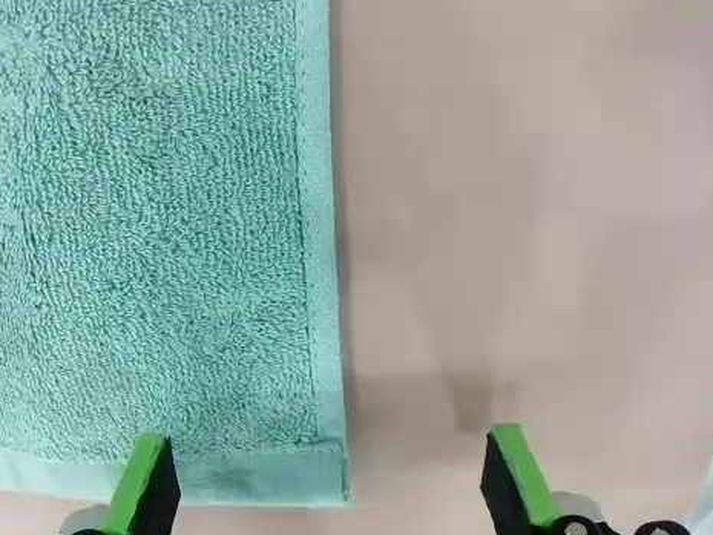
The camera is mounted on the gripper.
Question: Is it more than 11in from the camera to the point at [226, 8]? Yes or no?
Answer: No

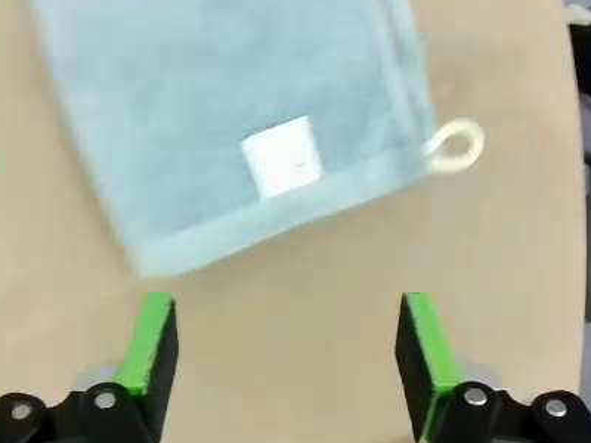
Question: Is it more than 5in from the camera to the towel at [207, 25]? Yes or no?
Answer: Yes

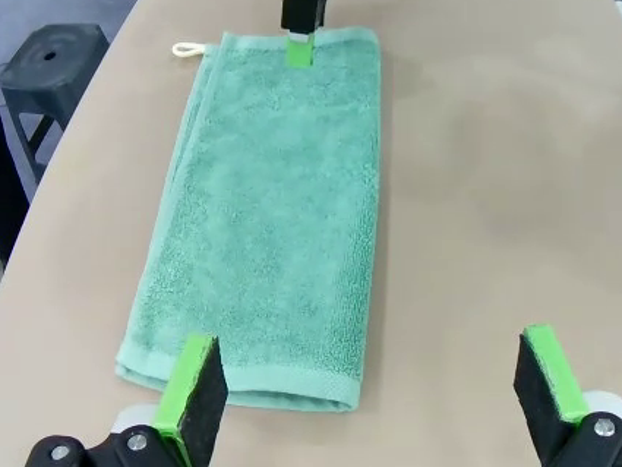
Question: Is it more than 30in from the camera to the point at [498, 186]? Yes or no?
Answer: No

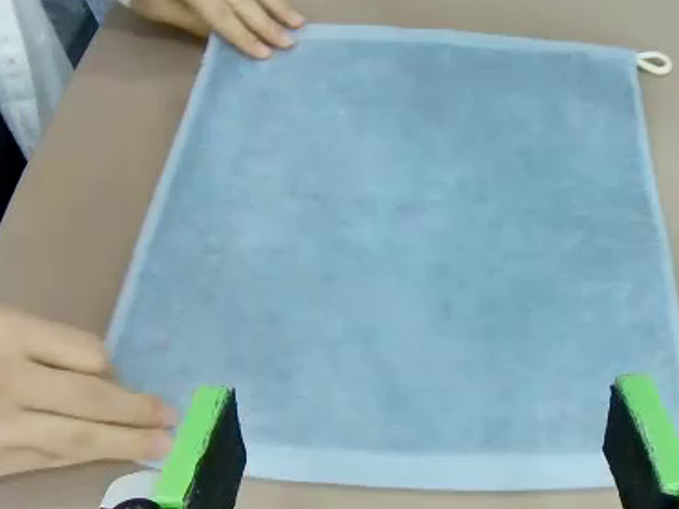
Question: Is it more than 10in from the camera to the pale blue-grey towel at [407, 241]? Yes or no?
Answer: Yes

